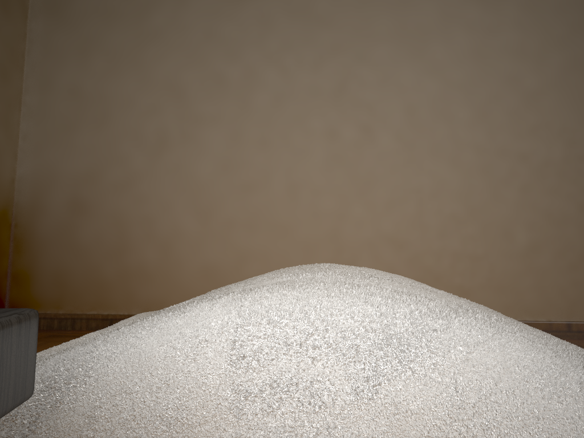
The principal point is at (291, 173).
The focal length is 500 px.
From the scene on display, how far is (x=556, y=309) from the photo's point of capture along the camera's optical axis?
2.91 meters

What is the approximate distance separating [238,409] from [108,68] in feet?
10.9

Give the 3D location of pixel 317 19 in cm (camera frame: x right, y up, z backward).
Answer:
(16, 100, -326)

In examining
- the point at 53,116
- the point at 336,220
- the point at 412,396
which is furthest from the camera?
the point at 53,116

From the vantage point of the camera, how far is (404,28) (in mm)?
3202

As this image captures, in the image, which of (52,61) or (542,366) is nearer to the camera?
(542,366)

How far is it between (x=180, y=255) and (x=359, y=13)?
191cm

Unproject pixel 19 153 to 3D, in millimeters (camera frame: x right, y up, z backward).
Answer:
(-1795, 131, -3314)

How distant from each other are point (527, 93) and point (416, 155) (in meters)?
0.78

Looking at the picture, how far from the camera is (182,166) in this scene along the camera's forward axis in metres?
3.21

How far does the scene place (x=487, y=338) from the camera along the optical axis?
1.21 ft

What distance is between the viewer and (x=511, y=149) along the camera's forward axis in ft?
9.99

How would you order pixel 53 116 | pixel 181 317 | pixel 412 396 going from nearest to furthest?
pixel 412 396, pixel 181 317, pixel 53 116

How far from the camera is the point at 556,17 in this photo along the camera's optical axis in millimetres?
3128

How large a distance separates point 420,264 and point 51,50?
2.78m

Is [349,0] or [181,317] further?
[349,0]

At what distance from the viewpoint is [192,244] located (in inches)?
123

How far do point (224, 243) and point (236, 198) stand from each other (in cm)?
28

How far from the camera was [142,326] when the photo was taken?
1.40 feet

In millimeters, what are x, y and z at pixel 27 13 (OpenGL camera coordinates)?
(-1802, 1086, -3426)

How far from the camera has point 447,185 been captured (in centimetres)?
305

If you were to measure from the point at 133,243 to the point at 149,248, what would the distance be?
110mm

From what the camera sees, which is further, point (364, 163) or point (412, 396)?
point (364, 163)
